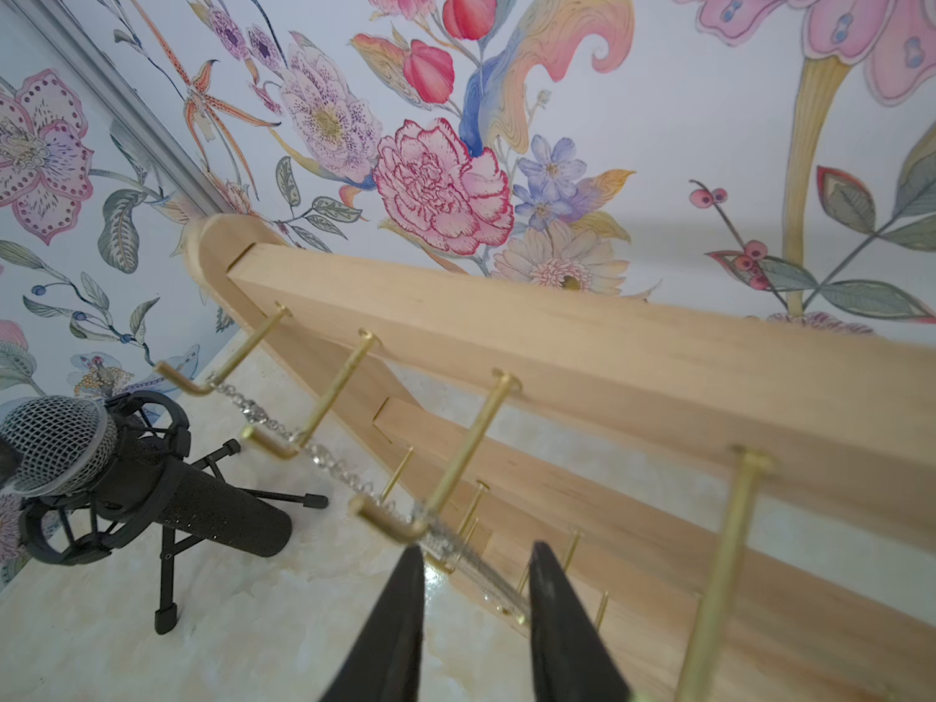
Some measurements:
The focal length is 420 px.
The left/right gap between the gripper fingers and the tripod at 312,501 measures six inches to the left.
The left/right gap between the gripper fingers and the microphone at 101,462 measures eight inches to the left.
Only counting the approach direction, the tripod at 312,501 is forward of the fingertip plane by nine inches.
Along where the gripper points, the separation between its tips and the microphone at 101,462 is five inches.
